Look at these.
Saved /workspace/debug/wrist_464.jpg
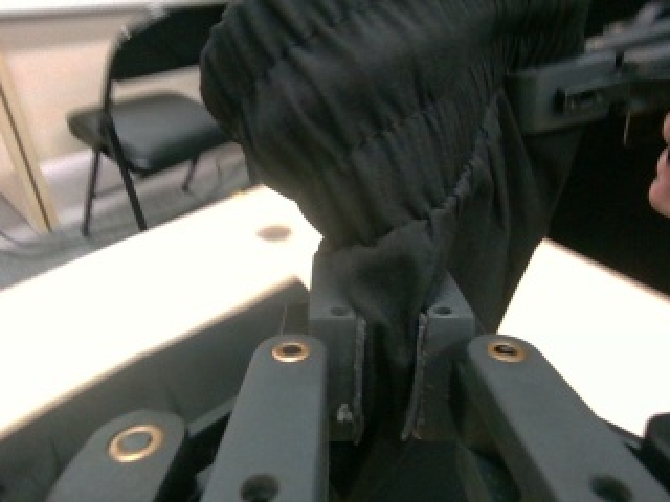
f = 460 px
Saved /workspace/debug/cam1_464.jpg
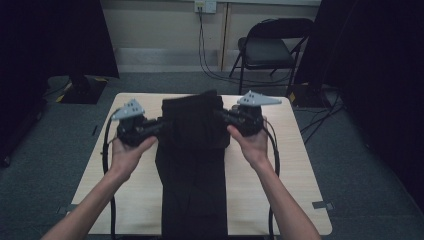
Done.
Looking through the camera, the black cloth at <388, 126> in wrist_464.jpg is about 9.4 cm away.
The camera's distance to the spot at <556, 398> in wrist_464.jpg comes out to 6.1 cm.
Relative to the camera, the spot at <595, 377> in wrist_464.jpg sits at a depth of 42.2 cm.
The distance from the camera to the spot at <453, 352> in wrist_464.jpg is 8.2 cm.
